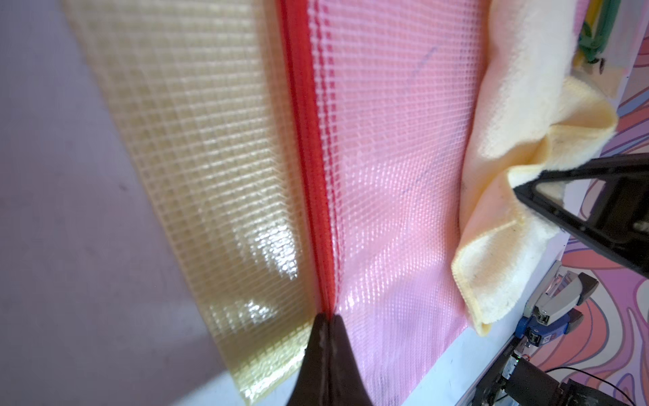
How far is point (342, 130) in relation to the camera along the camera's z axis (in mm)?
71

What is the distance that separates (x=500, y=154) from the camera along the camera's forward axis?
11.9cm

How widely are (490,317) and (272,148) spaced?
0.200 metres

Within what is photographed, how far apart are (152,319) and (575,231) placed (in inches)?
9.18

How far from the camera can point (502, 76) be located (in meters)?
0.097

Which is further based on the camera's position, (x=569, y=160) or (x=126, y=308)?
(x=569, y=160)

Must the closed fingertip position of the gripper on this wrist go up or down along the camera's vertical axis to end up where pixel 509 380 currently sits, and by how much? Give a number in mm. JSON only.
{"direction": "down", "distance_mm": 225}

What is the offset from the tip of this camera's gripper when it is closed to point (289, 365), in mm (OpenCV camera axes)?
(-15, 17, 3)

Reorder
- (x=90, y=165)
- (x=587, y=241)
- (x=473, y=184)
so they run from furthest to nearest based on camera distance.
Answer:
(x=587, y=241)
(x=473, y=184)
(x=90, y=165)

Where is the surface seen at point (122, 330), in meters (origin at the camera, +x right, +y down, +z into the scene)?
(-0.055, 0.033, 0.061)

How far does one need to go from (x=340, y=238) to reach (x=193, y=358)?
0.206 feet

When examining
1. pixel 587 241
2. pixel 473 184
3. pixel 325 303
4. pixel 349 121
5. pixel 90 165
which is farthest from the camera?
pixel 587 241

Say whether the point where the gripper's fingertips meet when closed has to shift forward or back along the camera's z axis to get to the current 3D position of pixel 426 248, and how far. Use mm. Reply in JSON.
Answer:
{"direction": "forward", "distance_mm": 33}

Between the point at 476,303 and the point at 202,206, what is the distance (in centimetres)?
18.6

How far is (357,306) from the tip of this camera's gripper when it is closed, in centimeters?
2.2

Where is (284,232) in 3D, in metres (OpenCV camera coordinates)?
(-0.014, 0.010, 0.078)

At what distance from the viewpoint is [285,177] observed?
7.0 centimetres

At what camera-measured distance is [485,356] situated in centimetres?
31.6

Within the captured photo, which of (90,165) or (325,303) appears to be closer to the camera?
(90,165)

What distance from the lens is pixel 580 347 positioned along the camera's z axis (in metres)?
0.531

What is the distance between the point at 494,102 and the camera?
4.02 inches

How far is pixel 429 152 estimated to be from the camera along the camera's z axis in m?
0.099

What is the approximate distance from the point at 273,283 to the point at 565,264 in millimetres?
743

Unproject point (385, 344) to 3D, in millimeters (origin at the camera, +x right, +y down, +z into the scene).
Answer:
(36, 81, 135)

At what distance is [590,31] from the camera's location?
171mm

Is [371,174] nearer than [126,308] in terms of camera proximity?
No
